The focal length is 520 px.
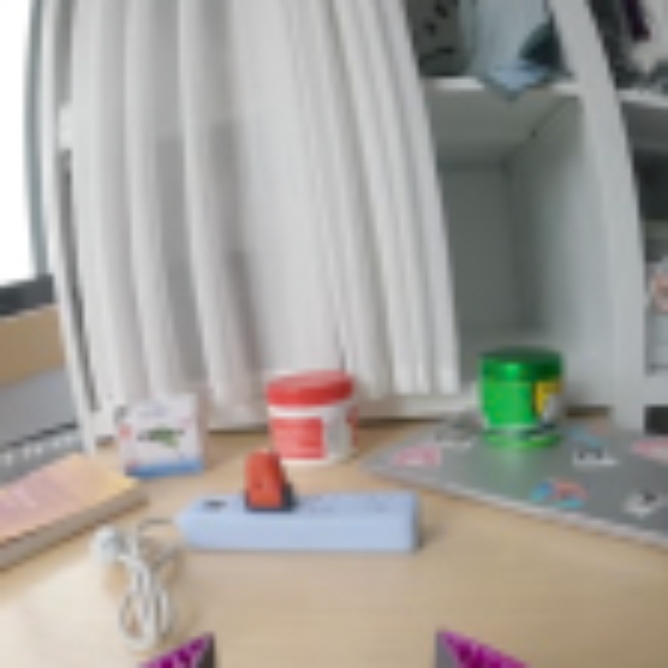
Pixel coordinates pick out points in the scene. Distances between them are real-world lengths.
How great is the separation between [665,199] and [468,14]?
705 mm

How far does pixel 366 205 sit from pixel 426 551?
40.1 cm

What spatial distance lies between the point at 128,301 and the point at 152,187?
0.497 feet

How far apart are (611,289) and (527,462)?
32.4cm

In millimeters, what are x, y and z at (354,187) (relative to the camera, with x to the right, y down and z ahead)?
(25, -173, 596)

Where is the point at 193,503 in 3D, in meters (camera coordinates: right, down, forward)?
(-0.116, 0.137, 0.402)

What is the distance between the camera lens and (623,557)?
0.974 ft

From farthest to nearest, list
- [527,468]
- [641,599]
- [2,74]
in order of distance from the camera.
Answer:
1. [2,74]
2. [527,468]
3. [641,599]

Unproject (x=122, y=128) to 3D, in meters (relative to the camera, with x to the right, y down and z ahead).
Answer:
(-0.278, -0.294, 0.631)

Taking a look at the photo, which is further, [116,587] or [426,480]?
[426,480]

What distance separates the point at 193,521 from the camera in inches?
15.11

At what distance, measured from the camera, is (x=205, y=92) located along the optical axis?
634mm

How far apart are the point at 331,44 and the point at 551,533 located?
0.590 meters

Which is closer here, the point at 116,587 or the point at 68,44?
the point at 116,587

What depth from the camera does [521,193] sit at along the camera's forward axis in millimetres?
1111

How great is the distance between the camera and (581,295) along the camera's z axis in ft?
2.589

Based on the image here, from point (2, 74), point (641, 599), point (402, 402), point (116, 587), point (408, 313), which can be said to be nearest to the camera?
point (641, 599)

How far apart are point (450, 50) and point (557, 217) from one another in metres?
0.381

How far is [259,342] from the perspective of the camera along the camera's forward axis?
0.675m

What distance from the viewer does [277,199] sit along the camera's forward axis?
663 millimetres

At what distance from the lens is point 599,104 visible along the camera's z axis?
58.9 centimetres

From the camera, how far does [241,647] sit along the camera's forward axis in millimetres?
259

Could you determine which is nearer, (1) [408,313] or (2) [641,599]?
(2) [641,599]
